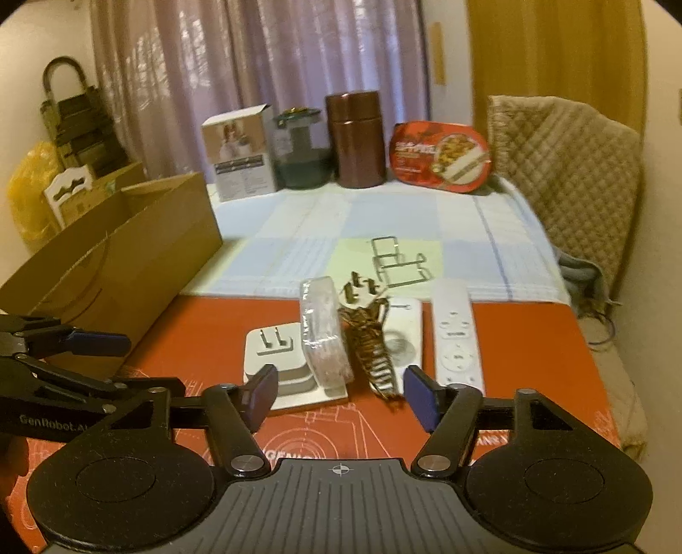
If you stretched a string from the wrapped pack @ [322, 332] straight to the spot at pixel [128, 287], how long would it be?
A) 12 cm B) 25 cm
B) 25 cm
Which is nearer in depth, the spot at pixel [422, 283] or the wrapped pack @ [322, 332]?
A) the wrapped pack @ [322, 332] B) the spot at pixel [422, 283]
A) the wrapped pack @ [322, 332]
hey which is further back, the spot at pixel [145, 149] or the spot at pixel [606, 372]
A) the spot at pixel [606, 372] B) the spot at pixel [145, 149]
B) the spot at pixel [145, 149]
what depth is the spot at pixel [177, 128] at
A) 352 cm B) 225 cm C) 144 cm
C) 144 cm
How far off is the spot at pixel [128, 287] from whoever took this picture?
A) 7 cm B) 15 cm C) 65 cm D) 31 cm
D) 31 cm
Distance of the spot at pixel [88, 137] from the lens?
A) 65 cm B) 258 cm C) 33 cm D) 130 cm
D) 130 cm
